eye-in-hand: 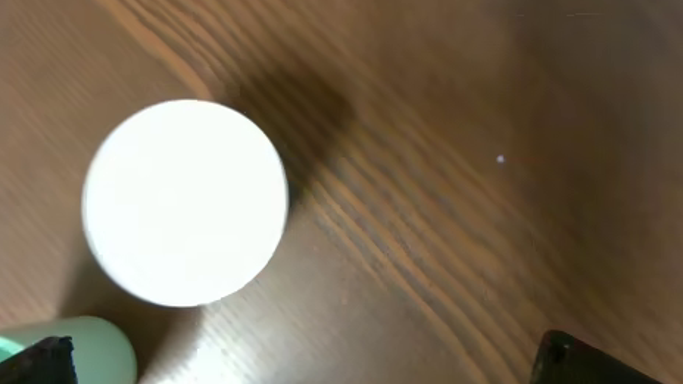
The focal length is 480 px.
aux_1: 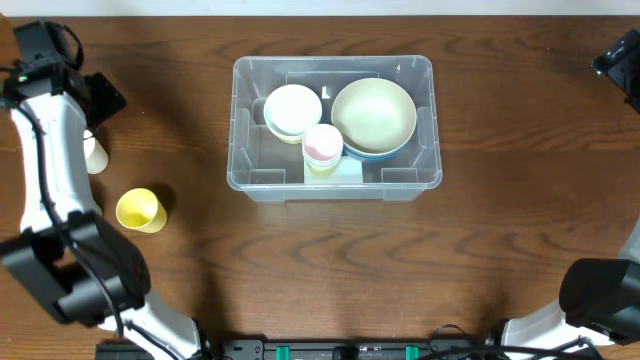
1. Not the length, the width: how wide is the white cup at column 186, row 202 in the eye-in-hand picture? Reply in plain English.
Roughly 8.0 cm.
